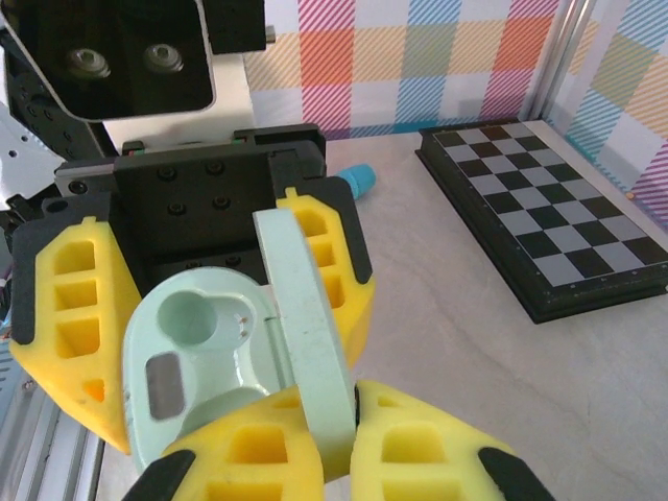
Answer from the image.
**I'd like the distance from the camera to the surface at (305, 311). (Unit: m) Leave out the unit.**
0.075

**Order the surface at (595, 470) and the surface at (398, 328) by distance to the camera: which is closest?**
surface at (595, 470)

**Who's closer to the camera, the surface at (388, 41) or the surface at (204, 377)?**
surface at (204, 377)

